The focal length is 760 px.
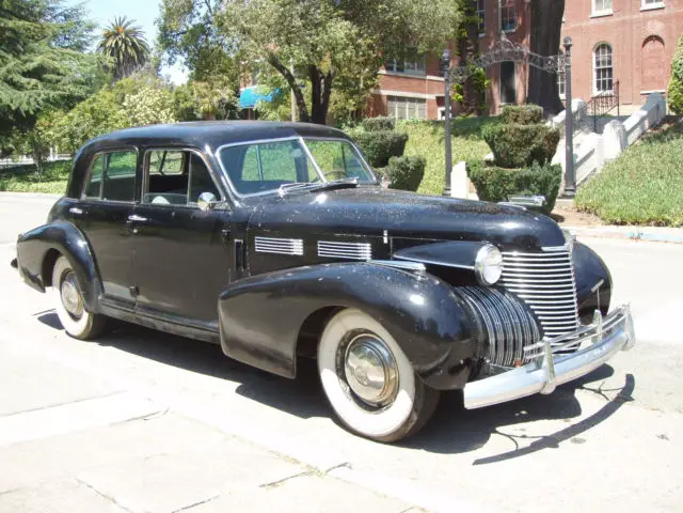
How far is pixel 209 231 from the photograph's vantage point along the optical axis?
5582mm

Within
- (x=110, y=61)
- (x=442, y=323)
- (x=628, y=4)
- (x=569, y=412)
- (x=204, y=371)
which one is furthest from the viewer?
(x=110, y=61)

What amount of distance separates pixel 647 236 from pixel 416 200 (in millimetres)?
10615

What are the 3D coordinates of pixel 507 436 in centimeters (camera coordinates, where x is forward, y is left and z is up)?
(456, -100, -108)

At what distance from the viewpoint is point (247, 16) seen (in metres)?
24.9

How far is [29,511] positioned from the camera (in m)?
3.71

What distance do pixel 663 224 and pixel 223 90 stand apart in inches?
1239

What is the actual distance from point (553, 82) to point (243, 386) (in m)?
24.4

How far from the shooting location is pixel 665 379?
5539 millimetres

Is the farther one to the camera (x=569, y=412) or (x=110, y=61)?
(x=110, y=61)

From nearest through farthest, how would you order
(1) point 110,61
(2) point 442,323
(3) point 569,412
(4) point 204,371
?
1. (2) point 442,323
2. (3) point 569,412
3. (4) point 204,371
4. (1) point 110,61

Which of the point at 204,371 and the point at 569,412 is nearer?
the point at 569,412

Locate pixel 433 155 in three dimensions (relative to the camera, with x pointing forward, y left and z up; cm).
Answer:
(2516, -306, 334)

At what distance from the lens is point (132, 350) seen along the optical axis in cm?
680

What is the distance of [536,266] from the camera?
462 cm

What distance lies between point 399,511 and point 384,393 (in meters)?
0.94

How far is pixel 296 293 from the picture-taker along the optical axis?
15.5 ft

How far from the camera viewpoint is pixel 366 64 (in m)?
32.2

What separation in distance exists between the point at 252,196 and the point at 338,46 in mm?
20815

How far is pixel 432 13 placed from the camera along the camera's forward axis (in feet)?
91.9

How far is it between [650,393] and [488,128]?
43.9ft

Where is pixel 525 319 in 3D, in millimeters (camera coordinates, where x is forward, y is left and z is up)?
(4492, -1088, -369)

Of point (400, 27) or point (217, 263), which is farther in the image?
point (400, 27)
